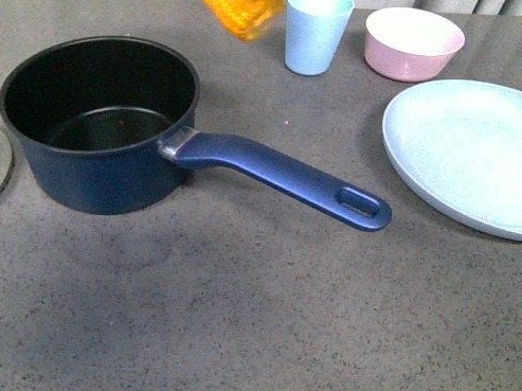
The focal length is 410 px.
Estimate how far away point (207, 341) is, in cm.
31.1
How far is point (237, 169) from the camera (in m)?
0.303
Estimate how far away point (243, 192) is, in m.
0.404
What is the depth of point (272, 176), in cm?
28.9
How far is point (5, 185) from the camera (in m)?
0.405
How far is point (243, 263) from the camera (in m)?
0.354
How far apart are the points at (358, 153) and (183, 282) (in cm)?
24.4
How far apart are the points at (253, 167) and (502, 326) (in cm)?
23.7
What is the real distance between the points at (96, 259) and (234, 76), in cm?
30.6
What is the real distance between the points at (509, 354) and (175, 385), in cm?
25.1
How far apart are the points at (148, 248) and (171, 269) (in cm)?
3.1
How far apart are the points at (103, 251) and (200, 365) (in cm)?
13.1
